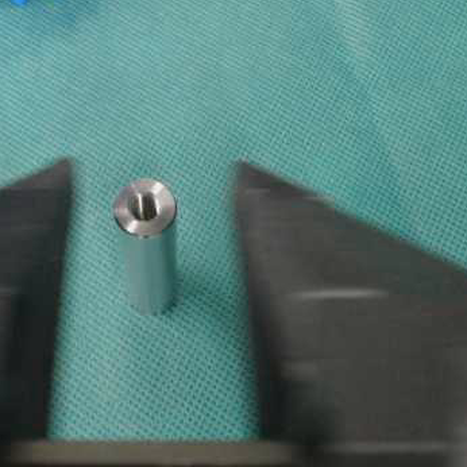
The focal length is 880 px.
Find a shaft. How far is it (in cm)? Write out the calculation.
Pixel: (146, 244)
Opposite edges: (122, 246), (174, 246)
Span in the image = 174 − 122 = 52 px
Physical span ≈ 1.0 cm
Depth = focal length × physical span ÷ span in the image = 880 × 1.0 ÷ 52 = 16.9 cm
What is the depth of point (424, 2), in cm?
23.6
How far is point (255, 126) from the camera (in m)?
0.221
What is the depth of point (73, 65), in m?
0.230
